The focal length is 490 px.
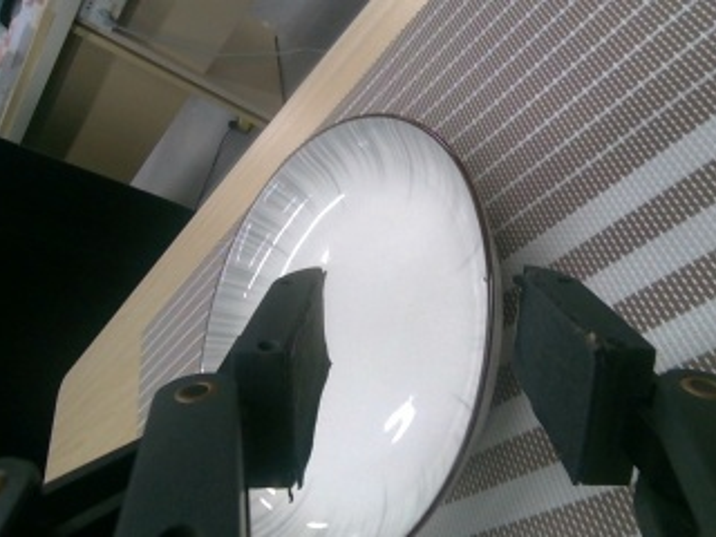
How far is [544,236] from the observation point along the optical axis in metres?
0.162

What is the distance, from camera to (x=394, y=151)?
205mm

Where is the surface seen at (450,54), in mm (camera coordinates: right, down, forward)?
(43, -98, 221)

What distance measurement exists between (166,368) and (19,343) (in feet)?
3.838

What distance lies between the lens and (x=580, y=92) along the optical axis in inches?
6.52

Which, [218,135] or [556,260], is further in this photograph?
[218,135]

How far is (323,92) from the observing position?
302 mm

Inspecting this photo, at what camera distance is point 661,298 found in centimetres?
13.0

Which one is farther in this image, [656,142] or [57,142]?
[57,142]

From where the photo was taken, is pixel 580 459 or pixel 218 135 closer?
pixel 580 459

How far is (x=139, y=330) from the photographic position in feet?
1.458

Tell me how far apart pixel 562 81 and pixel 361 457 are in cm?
16.5

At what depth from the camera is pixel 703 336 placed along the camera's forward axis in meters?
0.121

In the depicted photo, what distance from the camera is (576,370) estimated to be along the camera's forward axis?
7.2cm

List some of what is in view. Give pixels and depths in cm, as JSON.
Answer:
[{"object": "placemat", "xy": [688, 144], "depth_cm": 13.5}]

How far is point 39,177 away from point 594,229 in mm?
1450

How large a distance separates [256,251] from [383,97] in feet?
0.347

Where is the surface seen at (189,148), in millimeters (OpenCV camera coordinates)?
(-640, -455, 1868)
